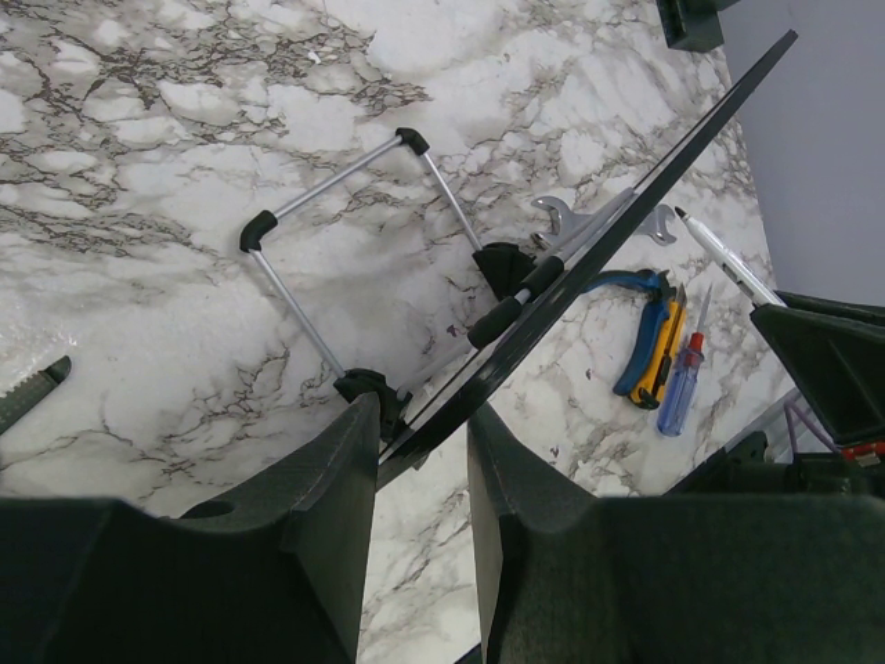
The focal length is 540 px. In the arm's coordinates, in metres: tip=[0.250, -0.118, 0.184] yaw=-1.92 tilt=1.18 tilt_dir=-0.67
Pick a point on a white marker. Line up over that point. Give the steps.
White marker: pixel (726, 259)
Where the gripper would land: (235, 426)
Offset right in the image ≈ 0.190 m
Offset up in the image ≈ 0.083 m
Image right, in the arm's axes = (cos(yaw), sin(yaw)) = (cos(-1.92), sin(-1.92)) = (-0.342, -0.940)
Image up, in the arm's axes = (-sin(yaw), cos(yaw)) = (0.940, -0.342)
Move = offset right × image right + offset up × image up = 0.190 × (-0.342, -0.940) + 0.083 × (0.940, -0.342) = (0.013, -0.207) m
Target = tip + move = (0.250, -0.118) + (0.013, -0.207) = (0.263, -0.325) m
Length of the move = √(0.013² + (-0.207)²) = 0.207 m
Lined up to begin with (within 0.02 m)? 0.207 ≥ 0.02, so no
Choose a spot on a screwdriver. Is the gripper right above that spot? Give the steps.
Screwdriver: pixel (678, 400)
Where the gripper would land: (235, 426)
Offset right in the image ≈ 0.414 m
Offset up in the image ≈ 0.032 m
Image right, in the arm's axes = (cos(yaw), sin(yaw)) = (cos(-1.92), sin(-1.92)) = (-0.342, -0.940)
Image up, in the arm's axes = (-sin(yaw), cos(yaw)) = (0.940, -0.342)
Move = offset right × image right + offset up × image up = 0.414 × (-0.342, -0.940) + 0.032 × (0.940, -0.342) = (-0.112, -0.400) m
Target = tip + move = (0.250, -0.118) + (-0.112, -0.400) = (0.138, -0.518) m
Length of the move = √((-0.112)² + (-0.400)²) = 0.415 m
Lined up (within 0.02 m)? 0.415 ≥ 0.02, so no
